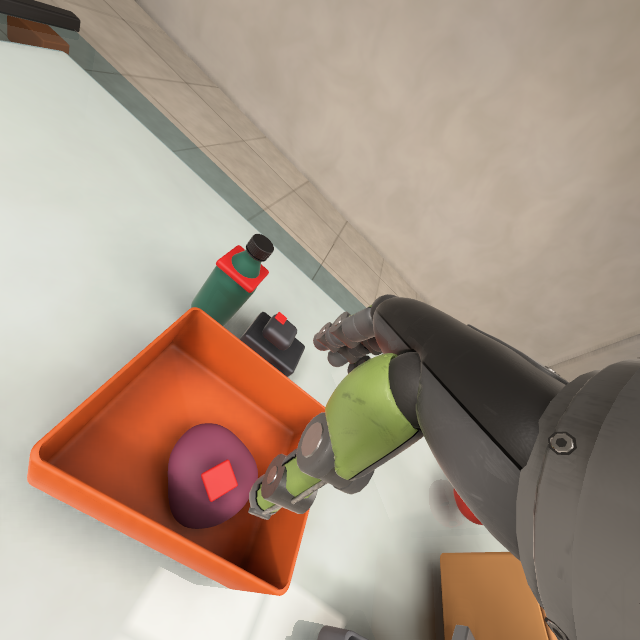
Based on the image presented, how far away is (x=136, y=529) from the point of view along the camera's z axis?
21.7cm

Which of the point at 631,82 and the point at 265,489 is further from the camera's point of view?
the point at 631,82

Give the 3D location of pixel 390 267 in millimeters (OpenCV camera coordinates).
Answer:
(834, -621, 3295)

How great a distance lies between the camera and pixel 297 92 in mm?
2594

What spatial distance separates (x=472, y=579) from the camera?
421 millimetres

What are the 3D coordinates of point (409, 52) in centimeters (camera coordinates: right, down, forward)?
(72.3, -216.2, 225.1)

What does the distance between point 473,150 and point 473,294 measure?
150.5 centimetres

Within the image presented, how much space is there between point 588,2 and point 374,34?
1.435 meters

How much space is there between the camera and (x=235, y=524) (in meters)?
0.304

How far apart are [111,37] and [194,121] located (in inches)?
28.79

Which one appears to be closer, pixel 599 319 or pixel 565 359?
pixel 599 319

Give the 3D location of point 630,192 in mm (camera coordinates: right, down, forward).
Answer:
(2668, -1096, 2393)

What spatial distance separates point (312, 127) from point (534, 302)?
3038mm

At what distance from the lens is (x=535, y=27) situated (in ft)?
6.598

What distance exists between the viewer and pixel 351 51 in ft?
7.667

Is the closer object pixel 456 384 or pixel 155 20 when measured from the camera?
pixel 456 384

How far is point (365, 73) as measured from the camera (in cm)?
239.4

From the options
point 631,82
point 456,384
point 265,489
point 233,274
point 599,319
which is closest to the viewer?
point 456,384

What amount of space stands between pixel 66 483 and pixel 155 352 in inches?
5.52

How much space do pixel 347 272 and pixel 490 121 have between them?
1.746 metres

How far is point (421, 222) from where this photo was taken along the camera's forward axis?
9.726 ft

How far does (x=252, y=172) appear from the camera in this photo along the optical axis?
2.295m

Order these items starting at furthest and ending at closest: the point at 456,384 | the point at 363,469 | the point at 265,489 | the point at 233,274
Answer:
the point at 233,274 → the point at 265,489 → the point at 363,469 → the point at 456,384
